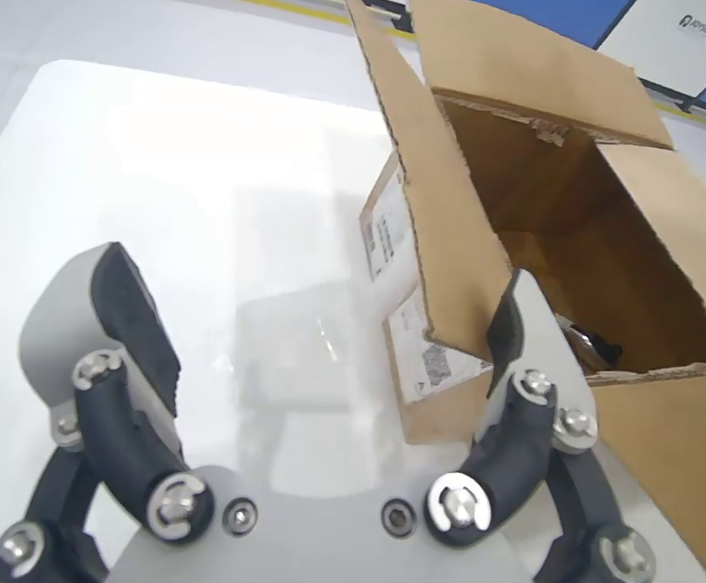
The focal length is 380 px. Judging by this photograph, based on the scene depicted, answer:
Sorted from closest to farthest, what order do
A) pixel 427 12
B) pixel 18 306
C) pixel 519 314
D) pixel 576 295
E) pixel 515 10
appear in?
1. pixel 519 314
2. pixel 18 306
3. pixel 427 12
4. pixel 576 295
5. pixel 515 10

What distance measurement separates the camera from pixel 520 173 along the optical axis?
383 mm

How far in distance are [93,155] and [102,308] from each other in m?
0.36

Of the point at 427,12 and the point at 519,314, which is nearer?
the point at 519,314

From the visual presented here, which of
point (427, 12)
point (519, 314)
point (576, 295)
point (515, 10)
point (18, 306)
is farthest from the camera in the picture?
point (515, 10)

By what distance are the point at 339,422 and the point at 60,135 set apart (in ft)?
1.26

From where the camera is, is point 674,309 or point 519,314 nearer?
point 519,314

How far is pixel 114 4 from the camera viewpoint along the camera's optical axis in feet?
4.79

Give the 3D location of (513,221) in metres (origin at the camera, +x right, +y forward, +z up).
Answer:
(0.189, 0.450, 0.082)

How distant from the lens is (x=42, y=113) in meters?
0.34

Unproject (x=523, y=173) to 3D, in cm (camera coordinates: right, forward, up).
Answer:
(17.3, 38.3, 12.0)

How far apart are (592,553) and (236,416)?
250 millimetres

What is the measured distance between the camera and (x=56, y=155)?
12.65 inches

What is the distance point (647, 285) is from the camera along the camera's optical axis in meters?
0.38

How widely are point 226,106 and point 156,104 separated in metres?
0.08

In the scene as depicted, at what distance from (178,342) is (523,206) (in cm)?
38.0

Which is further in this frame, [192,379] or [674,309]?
[674,309]

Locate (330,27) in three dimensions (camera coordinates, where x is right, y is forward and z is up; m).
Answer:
(-0.120, 1.944, 1.479)

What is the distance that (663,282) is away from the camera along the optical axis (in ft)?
1.22

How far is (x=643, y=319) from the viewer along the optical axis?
38.3 centimetres

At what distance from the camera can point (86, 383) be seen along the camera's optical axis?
6.8cm

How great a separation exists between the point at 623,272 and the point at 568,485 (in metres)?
0.41

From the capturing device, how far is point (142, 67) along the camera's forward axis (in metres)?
1.32
